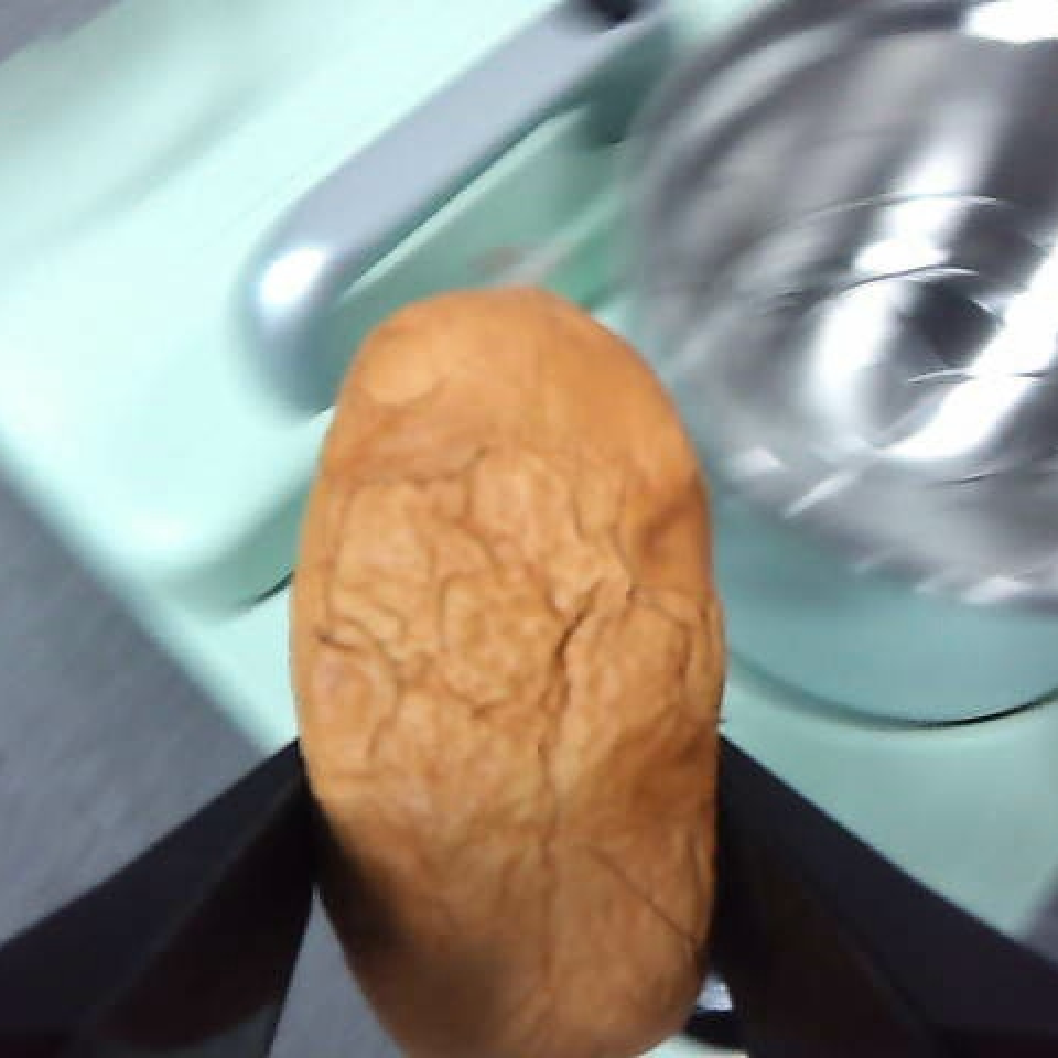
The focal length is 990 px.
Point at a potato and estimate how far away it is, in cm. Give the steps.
Location: (512, 651)
Edge pixels: (294, 673), (721, 673)
Apparent span = 721 - 294 = 427 px
Actual span ~ 4.4 cm
Depth = focal length * actual span / apparent span = 990 * 4.4 / 427 = 10.2 cm
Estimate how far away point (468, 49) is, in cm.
28.7
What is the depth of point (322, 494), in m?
0.11
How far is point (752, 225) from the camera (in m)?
0.24
